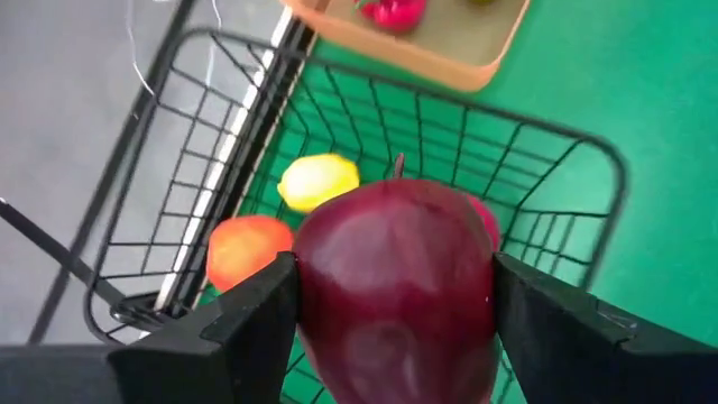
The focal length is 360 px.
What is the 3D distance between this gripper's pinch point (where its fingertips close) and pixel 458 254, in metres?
0.023

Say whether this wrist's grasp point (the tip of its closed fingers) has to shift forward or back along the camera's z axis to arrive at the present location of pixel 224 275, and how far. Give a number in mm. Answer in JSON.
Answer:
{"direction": "forward", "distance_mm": 168}

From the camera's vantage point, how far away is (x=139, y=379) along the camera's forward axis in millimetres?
41

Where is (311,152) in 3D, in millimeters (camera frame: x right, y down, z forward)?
(-48, -50, 344)

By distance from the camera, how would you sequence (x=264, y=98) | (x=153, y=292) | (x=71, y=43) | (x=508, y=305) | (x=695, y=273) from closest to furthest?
(x=508, y=305) → (x=695, y=273) → (x=264, y=98) → (x=153, y=292) → (x=71, y=43)

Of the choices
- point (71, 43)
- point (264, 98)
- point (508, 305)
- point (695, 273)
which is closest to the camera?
point (508, 305)

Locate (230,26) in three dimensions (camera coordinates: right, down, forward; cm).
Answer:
(-13.8, -18.8, 37.9)

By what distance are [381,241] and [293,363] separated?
286 millimetres

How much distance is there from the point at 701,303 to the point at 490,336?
265 millimetres

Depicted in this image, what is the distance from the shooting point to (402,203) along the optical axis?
0.315 feet

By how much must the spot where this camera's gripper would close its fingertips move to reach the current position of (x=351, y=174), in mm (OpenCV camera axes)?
(-19, -44, 185)

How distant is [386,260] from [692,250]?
29.0cm

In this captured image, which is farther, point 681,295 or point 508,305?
point 681,295

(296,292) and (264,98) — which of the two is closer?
(296,292)

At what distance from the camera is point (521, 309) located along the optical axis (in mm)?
86

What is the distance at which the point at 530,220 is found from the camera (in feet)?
0.952

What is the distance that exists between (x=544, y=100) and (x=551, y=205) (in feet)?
0.281

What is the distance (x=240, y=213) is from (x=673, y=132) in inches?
14.57

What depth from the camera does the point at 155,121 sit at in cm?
39.7

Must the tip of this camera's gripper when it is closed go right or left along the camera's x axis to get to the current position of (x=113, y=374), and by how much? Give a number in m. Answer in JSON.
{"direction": "left", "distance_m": 0.036}

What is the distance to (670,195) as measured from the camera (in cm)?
26.6

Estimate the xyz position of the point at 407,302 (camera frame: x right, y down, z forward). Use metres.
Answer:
(0.011, 0.023, 0.087)

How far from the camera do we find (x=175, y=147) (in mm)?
387

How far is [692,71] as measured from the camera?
267mm

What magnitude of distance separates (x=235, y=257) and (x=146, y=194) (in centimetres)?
18.9

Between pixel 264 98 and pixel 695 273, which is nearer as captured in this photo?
pixel 695 273

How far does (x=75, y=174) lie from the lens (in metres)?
0.511
